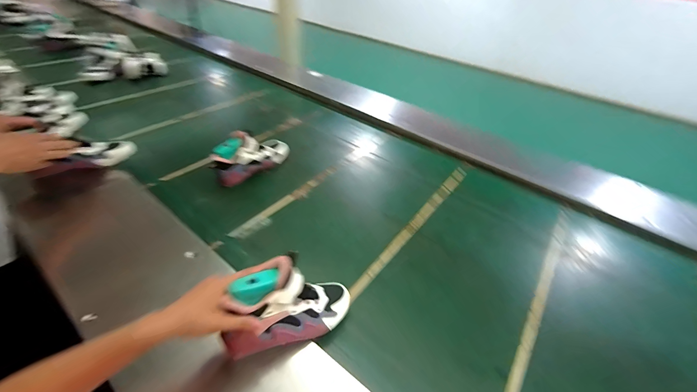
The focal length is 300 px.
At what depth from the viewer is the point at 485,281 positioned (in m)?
0.666

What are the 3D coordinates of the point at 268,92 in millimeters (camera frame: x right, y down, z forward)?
(-349, -450, 1289)

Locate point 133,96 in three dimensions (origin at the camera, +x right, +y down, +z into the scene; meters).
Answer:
(-0.892, -0.411, 1.226)

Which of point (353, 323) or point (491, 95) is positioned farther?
point (491, 95)

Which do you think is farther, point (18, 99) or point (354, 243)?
point (18, 99)

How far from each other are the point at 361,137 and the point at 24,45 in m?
1.879

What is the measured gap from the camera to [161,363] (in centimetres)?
47.3

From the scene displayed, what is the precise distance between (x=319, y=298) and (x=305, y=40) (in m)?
2.297

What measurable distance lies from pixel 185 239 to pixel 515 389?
0.897 metres

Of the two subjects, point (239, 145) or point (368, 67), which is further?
point (368, 67)

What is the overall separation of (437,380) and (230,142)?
2.437 ft

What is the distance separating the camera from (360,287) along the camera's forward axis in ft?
2.040

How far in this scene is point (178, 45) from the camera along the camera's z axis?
172.2 centimetres

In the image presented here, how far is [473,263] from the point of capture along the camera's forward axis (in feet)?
2.284

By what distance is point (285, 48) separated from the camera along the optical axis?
2.206 metres

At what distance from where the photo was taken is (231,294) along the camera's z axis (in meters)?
0.423

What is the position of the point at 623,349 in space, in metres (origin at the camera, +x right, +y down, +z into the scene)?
(0.620, 0.346, 0.667)

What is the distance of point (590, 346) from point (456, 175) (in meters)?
0.541

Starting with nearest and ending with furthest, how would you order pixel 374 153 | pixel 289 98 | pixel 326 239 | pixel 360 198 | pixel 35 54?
pixel 326 239
pixel 360 198
pixel 374 153
pixel 289 98
pixel 35 54

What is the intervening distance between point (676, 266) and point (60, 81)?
7.053 feet

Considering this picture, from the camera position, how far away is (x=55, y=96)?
99.6cm

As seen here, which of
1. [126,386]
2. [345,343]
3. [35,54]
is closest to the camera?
[126,386]

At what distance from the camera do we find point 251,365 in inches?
18.95
